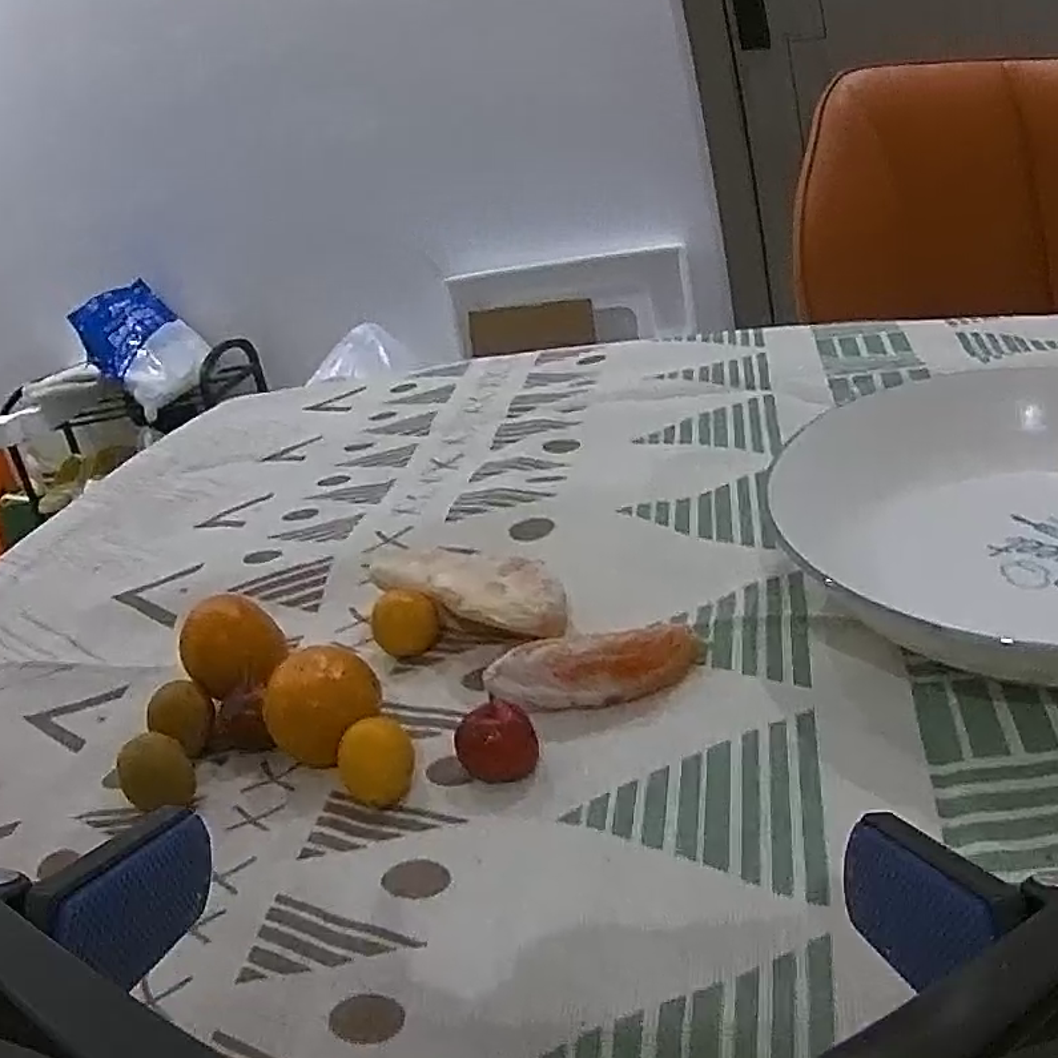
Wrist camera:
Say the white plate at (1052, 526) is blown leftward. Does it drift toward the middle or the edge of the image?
The middle.
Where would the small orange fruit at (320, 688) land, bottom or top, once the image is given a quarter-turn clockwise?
Top.
